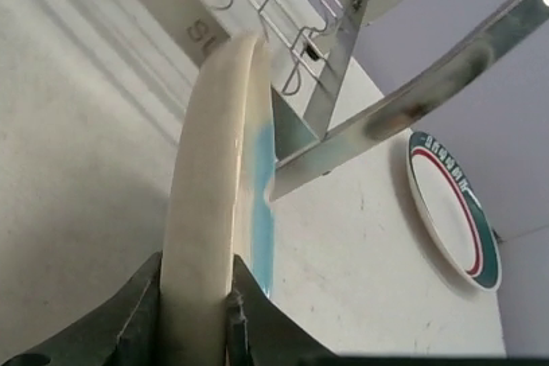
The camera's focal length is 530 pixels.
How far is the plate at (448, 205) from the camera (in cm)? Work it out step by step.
Actual size ≈ 19.8 cm
Edge pixels: (411, 136), (492, 289)
Apparent size = √((492 - 411)² + (289 - 136)²) = 173 px
Depth = focal length · actual size / apparent size = 530 · 19.8 / 173 = 60.7 cm
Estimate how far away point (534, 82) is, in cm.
62.2
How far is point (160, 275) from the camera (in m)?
0.12
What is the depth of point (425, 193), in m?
0.61
